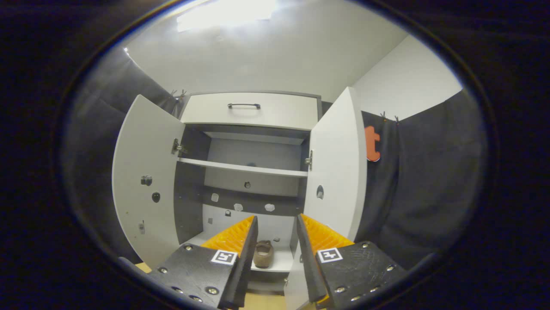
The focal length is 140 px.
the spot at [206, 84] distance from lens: 1736 mm
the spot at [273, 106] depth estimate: 424 mm
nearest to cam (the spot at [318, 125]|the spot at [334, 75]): The spot at [318, 125]
